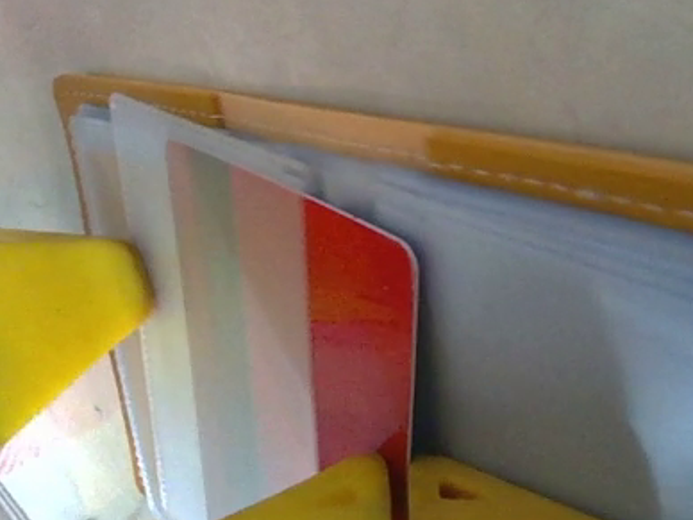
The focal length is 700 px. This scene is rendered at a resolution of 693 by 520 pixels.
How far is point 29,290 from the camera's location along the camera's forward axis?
0.375ft

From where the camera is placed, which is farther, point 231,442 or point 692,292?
point 231,442

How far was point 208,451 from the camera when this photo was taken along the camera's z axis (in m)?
0.141

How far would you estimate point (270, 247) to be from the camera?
104 millimetres

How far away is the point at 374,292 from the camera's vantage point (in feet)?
0.292

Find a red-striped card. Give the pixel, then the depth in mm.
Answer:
[352, 336], 95 mm

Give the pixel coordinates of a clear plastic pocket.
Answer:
(665, 372)

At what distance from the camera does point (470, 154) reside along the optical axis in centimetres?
7.3

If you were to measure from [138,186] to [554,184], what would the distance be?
0.282 feet

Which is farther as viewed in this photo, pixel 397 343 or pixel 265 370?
pixel 265 370

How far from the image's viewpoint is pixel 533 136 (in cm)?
6.8

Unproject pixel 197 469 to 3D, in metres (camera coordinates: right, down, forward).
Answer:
(-0.030, 0.043, 0.147)

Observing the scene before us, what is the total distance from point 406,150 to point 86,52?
0.087 m

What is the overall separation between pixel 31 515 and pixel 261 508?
0.446m

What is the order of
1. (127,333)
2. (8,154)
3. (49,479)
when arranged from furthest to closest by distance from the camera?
(49,479) → (8,154) → (127,333)

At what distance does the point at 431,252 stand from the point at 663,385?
0.095 feet

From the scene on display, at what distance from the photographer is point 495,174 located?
72 mm

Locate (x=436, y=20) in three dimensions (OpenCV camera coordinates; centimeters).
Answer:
(0.9, -2.5, 7.2)

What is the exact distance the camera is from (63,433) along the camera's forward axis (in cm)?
29.1
